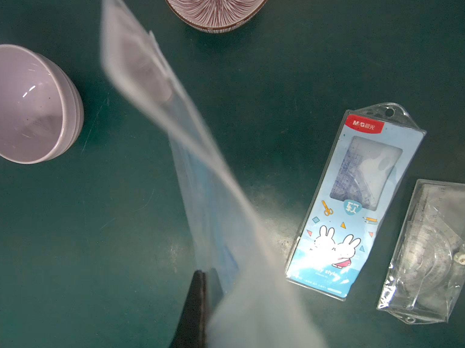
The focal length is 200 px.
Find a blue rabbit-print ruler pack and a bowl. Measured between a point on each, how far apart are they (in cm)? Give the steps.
Blue rabbit-print ruler pack: at (377, 142), depth ≈ 23.3 cm
Bowl: at (25, 107), depth ≈ 25.9 cm
Offset across the image ≈ 42.7 cm
Depth offset = 25.9 − 23.3 = 2.6 cm
Straight-line distance = √(offset across the image² + depth offset²) = √(42.7² + 2.6²) = 42.8 cm
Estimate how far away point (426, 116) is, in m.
0.23
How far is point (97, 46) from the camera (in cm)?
25.5
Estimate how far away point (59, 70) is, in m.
0.22
